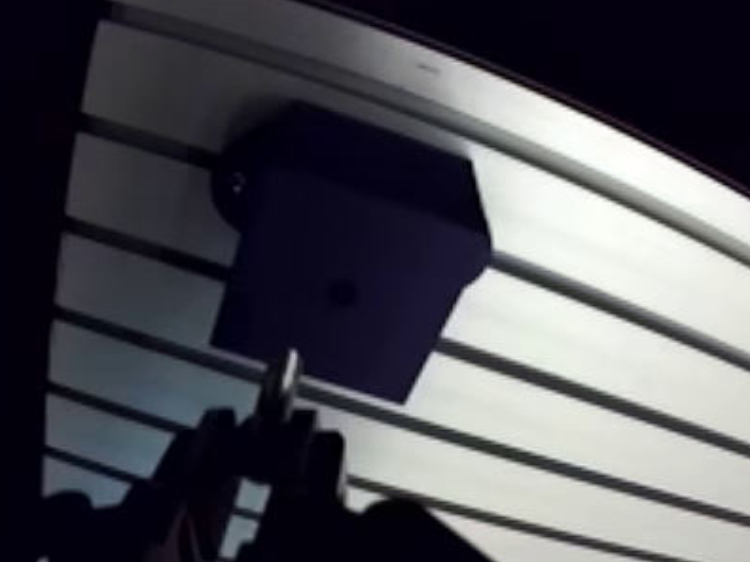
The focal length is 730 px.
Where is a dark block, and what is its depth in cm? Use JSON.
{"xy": [349, 201], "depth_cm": 22.0}
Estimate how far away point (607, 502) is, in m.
0.401
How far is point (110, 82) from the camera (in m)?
0.261
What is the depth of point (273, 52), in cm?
26.3
